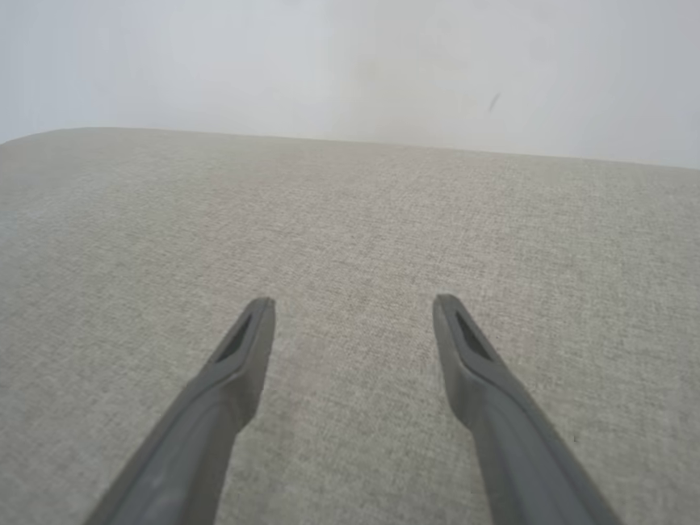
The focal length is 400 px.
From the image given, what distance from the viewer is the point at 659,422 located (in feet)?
0.319

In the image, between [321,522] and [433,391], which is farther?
[433,391]

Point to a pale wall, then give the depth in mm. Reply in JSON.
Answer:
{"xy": [367, 49], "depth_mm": 451}

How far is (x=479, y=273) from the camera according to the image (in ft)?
0.509

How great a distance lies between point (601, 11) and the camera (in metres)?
0.347

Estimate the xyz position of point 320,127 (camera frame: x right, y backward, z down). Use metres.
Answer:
(-0.037, -0.523, -0.172)

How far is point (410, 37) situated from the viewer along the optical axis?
1.400 feet

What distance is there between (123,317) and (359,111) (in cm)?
40.4

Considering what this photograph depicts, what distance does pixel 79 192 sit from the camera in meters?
0.260

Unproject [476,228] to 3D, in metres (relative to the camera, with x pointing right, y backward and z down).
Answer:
(0.059, -0.185, -0.016)

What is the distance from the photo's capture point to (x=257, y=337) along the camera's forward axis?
0.326 feet

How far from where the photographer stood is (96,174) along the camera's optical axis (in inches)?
11.33

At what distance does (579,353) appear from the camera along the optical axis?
11.8 centimetres

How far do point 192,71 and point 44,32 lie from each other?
0.936ft

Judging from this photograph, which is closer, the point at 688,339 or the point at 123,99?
the point at 688,339

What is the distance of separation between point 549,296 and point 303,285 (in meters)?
0.093

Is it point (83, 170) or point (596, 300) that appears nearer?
point (596, 300)

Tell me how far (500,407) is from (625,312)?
3.51 inches
